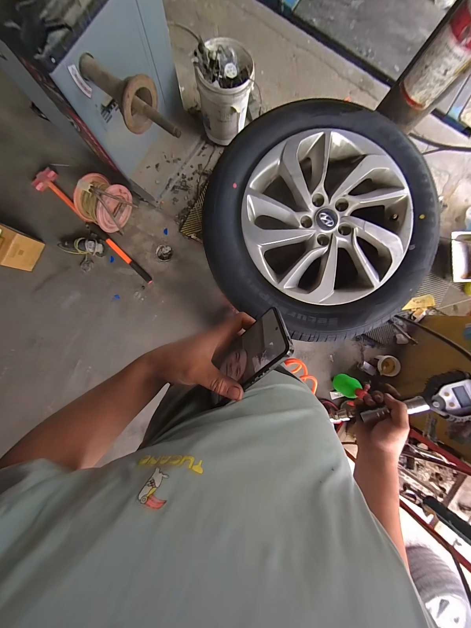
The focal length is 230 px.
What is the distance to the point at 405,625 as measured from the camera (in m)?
0.162

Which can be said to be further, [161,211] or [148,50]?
[161,211]

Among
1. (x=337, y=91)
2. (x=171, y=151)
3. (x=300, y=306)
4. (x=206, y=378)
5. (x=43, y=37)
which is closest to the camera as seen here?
(x=206, y=378)

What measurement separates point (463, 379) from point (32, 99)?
213.7 centimetres

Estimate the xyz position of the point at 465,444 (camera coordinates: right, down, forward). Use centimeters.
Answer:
(97.8, 55.4, 96.6)

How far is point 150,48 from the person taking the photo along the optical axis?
3.426ft

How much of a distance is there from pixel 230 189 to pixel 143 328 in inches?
44.24

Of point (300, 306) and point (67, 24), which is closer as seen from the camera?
point (300, 306)

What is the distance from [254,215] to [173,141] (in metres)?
1.195

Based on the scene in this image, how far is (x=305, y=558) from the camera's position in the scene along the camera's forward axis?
17.4 cm

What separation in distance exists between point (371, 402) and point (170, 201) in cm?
151.8

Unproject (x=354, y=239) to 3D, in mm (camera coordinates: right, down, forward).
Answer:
(318, -199, 607)

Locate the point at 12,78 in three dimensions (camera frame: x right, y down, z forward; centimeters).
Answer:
(-111.7, -117.8, 113.8)

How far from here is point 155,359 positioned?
1.037ft

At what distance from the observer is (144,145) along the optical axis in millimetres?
1312

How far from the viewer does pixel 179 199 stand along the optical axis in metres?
1.480

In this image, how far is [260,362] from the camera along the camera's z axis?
278 millimetres

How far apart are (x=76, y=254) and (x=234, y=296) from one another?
4.340ft

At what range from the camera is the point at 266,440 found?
0.263 metres

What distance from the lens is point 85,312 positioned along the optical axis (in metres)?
1.475

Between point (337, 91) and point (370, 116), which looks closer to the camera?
point (370, 116)

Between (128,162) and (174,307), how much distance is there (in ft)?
2.879

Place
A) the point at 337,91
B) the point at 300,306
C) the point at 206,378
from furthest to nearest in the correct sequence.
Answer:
the point at 337,91, the point at 300,306, the point at 206,378
